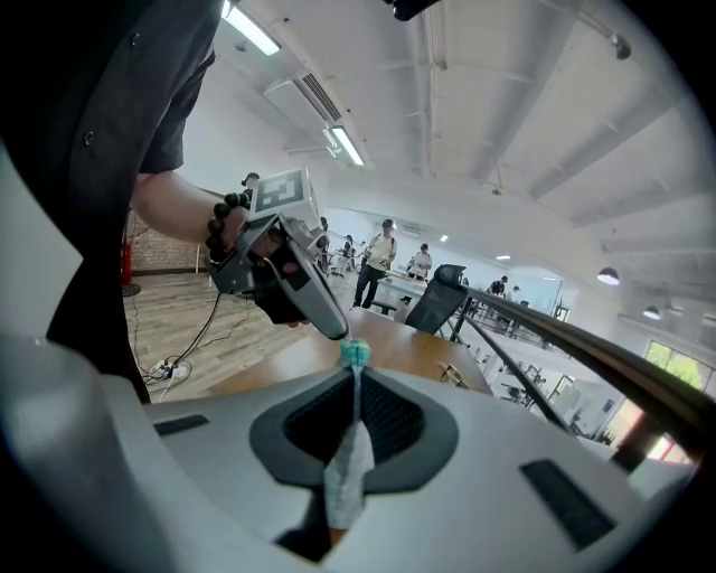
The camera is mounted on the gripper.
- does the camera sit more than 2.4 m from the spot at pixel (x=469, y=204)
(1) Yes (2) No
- 1
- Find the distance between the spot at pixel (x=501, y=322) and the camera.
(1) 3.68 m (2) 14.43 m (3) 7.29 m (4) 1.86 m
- 1
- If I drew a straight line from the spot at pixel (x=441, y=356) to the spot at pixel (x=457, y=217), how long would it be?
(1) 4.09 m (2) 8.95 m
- 1
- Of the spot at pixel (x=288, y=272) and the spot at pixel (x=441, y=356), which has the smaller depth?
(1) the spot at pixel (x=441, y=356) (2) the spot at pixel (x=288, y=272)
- 2
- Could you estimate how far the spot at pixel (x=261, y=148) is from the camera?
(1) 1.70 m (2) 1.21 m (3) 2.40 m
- 3
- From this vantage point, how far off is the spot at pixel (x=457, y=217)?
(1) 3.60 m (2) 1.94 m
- 1
